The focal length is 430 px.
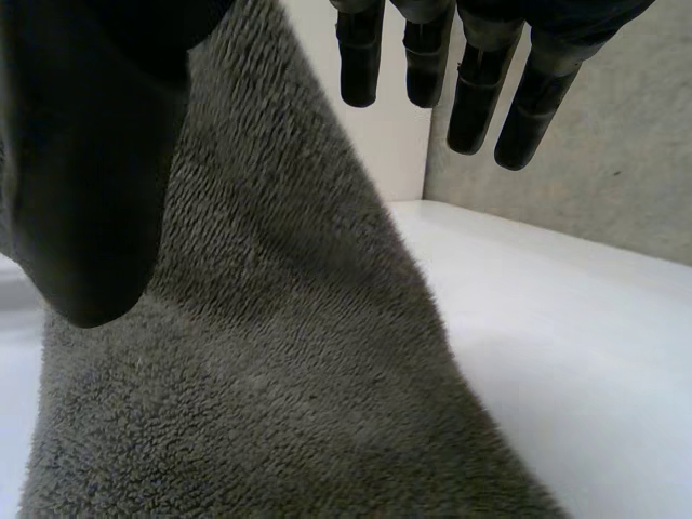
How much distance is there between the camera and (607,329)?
12.90 inches

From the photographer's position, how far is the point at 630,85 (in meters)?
0.550

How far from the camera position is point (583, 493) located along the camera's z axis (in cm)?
17.5

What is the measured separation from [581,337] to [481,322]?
7.1 centimetres

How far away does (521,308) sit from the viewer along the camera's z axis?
14.06 inches

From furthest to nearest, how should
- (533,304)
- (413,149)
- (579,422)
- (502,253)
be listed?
(413,149)
(502,253)
(533,304)
(579,422)

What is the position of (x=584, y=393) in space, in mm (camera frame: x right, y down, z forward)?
(140, 79, 244)

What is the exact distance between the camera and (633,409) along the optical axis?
232 mm

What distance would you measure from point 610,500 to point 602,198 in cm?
52.8

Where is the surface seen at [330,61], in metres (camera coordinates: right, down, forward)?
(-0.020, -0.321, 0.699)

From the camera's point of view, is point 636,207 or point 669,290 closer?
point 669,290

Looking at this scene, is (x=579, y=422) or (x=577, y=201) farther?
(x=577, y=201)

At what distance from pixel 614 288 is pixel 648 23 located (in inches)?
14.03

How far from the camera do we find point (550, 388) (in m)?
0.245

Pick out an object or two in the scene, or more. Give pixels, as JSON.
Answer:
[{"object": "towel", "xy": [271, 367]}]

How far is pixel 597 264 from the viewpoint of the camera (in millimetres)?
500

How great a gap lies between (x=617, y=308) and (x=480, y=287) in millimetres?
116

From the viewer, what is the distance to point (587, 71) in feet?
1.944
